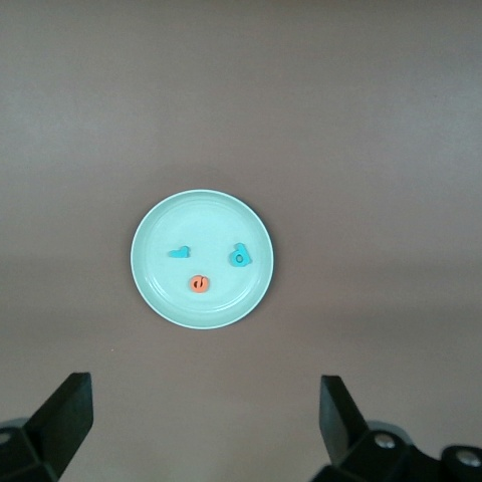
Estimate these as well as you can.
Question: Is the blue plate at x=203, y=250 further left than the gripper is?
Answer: yes

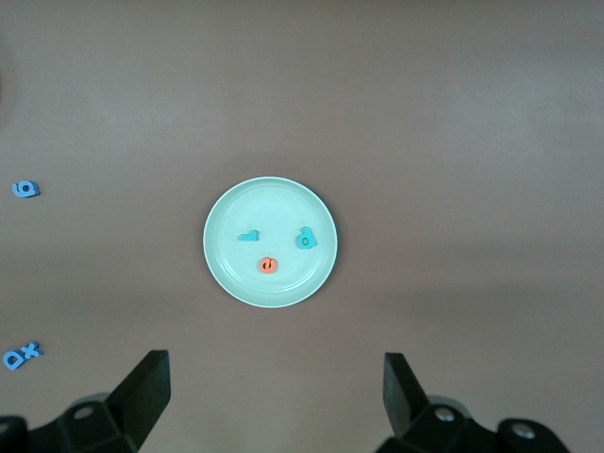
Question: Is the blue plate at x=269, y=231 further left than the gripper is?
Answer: yes

